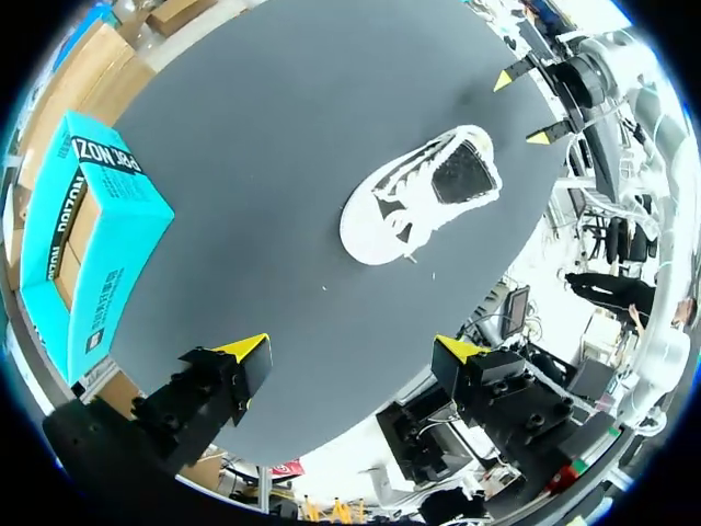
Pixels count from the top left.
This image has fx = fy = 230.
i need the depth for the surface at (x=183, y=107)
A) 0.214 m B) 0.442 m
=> A) 0.214 m
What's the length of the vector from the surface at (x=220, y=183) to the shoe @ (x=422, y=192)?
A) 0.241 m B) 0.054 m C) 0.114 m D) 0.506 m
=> A) 0.241 m
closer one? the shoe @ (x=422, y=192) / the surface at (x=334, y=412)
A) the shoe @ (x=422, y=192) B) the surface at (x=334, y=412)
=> A) the shoe @ (x=422, y=192)
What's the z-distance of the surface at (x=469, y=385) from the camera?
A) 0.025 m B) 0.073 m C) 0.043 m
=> B) 0.073 m
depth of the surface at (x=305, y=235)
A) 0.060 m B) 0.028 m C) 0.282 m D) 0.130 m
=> C) 0.282 m
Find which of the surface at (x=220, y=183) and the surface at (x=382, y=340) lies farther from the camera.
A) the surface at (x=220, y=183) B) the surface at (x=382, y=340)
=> B) the surface at (x=382, y=340)
